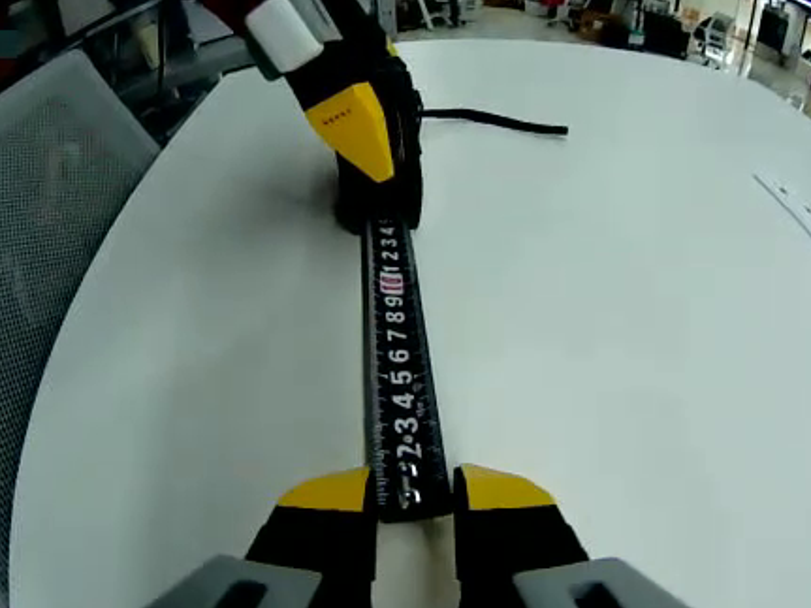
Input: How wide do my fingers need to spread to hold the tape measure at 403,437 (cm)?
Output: The tape measure at 403,437: about 2.4 cm.
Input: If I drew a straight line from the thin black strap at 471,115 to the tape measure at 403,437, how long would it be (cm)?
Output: Estimated: 28.0 cm.
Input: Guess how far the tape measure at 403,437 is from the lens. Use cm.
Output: 12.2 cm, roughly.
